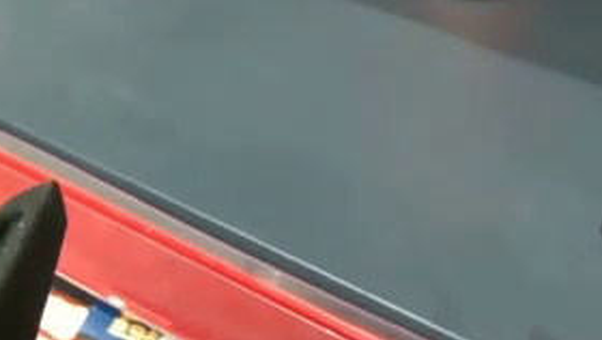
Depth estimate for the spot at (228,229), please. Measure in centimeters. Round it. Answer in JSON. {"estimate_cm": 27}
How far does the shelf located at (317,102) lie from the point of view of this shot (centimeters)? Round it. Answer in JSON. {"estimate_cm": 31}
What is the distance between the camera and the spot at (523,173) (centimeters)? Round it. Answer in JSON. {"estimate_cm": 29}
